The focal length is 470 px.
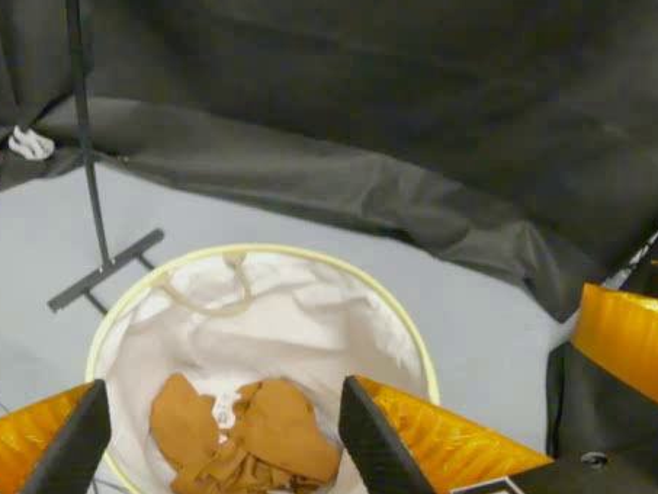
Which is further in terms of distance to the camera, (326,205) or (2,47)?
(326,205)

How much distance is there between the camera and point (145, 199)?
1.063 meters

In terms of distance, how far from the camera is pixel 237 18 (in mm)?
765

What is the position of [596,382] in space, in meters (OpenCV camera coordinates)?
(0.636, 0.370, 0.914)

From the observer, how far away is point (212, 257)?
545mm

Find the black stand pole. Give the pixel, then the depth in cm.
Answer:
[77,38], 44.9 cm

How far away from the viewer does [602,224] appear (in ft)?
3.400

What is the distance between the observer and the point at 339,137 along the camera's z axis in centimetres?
101.4

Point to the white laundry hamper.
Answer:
[382, 333]

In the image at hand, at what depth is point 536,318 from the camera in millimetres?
1148

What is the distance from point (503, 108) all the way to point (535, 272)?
0.521 metres

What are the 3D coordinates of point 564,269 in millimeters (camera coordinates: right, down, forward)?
(640, 86, 1143)

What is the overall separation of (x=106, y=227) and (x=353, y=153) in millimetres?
613

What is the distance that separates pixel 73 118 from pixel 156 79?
245 millimetres

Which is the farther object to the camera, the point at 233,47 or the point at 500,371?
the point at 500,371

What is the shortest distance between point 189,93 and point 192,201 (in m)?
0.306

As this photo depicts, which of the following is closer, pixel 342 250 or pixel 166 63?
pixel 166 63

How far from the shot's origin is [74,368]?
74.4 cm

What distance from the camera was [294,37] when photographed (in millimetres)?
794
